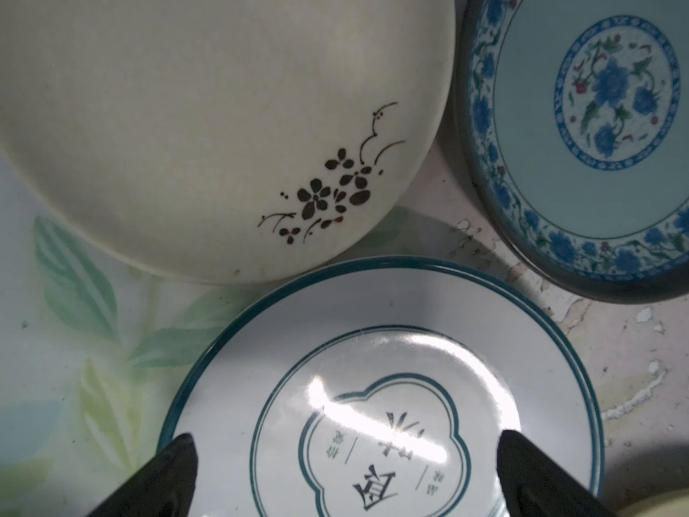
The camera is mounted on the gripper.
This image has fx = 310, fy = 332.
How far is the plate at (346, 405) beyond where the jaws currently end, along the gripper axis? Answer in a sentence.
Counting only the direction the gripper points, the plate at (346, 405) is ahead of the jaw tips by 3.1 centimetres.
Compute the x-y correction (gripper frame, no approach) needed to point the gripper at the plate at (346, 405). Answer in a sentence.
Move the gripper 0.1 centimetres to the left and 2.5 centimetres down.
